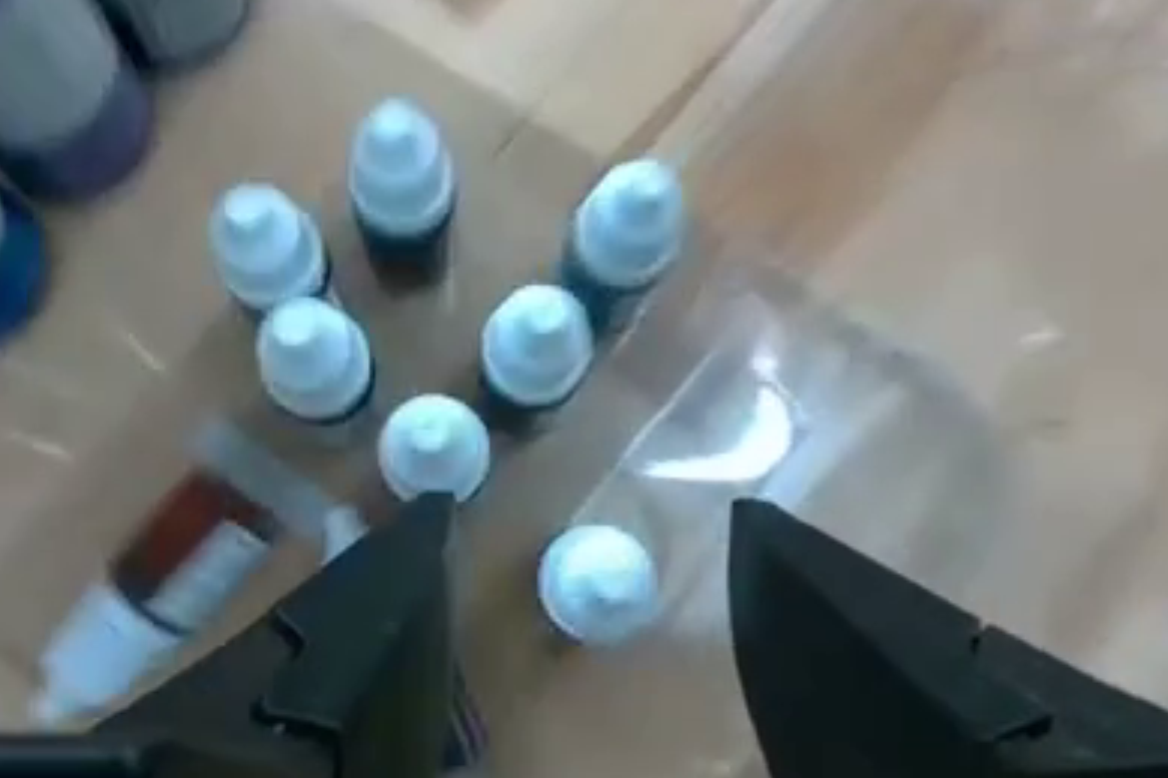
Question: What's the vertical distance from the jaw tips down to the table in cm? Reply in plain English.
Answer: The tips are 7.5 centimetres up.

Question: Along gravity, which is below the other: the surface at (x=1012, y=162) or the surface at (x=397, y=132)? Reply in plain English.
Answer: The surface at (x=1012, y=162) is lower.

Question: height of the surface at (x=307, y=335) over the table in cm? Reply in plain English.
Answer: It's 4.3 centimetres up.

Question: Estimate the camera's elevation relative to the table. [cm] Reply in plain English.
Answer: It's 18.5 centimetres up.

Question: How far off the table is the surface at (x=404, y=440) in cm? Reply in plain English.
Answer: It's 3.8 centimetres up.

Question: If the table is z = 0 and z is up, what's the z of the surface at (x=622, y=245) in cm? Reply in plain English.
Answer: It's 4.0 centimetres up.

